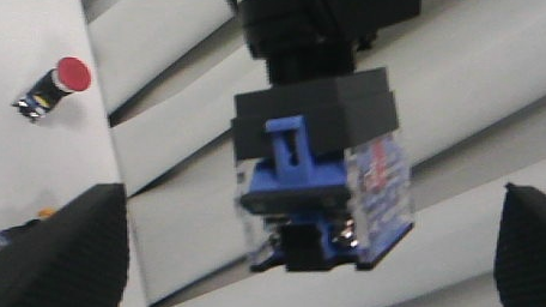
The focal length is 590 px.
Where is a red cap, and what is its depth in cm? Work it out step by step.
Location: (74, 74)
Opposite edges: (58, 73), (90, 73)
Apparent size = 90 - 58 = 32 px
Actual size: about 3.2 cm
Depth = focal length * actual size / apparent size = 590 * 3.2 / 32 = 59.0 cm
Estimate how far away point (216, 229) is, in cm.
58.7
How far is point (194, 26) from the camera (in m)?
0.637
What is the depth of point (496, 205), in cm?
43.3
